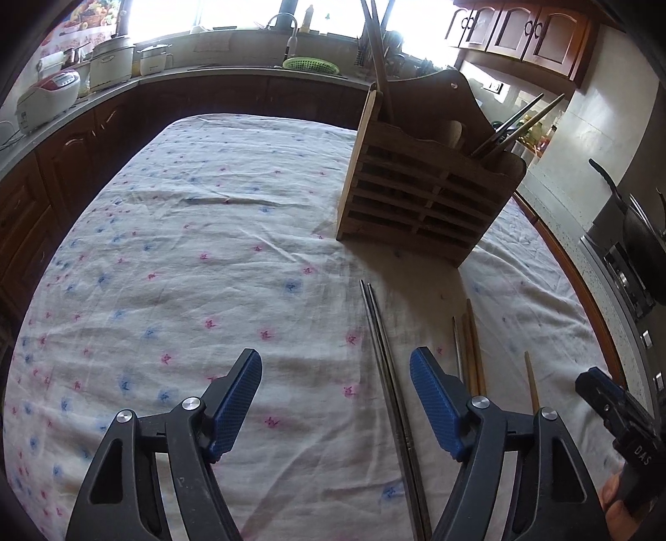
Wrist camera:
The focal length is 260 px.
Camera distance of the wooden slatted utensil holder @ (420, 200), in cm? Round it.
That's 20 centimeters.
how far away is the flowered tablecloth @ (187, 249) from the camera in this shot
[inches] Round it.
7 inches or so.
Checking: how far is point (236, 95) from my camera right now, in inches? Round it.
35 inches, roughly.
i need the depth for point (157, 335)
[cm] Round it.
Estimated at 14 centimeters.
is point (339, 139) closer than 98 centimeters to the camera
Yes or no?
yes
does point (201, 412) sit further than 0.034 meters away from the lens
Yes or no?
yes
